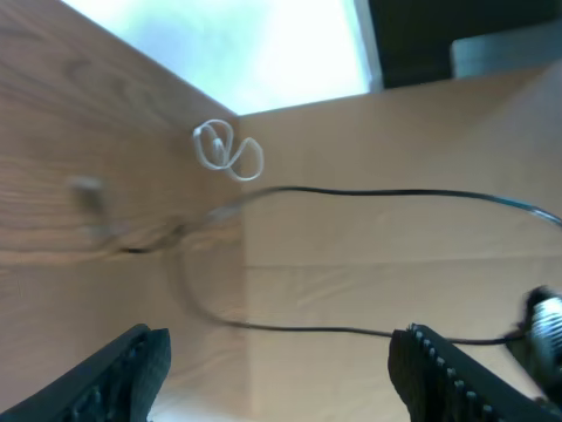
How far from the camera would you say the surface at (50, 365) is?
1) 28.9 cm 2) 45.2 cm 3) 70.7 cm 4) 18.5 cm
2
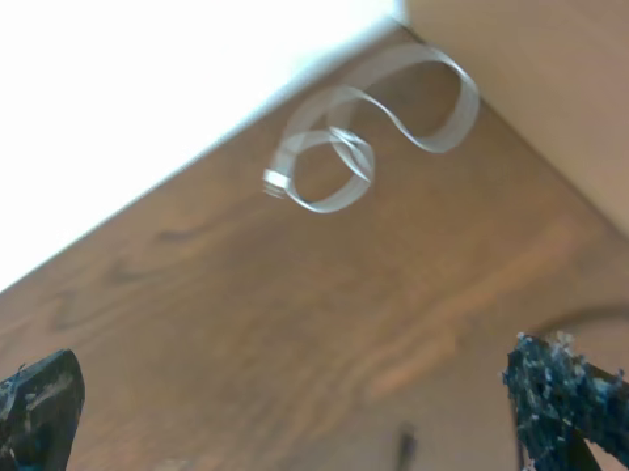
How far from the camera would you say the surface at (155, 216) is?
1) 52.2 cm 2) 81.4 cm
1
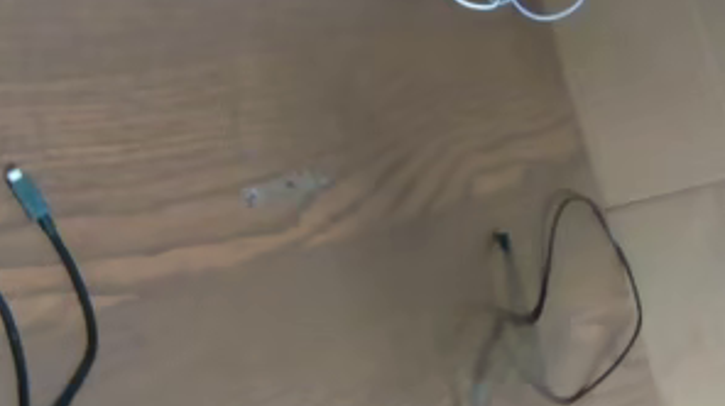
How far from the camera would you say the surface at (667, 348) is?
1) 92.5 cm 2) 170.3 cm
1
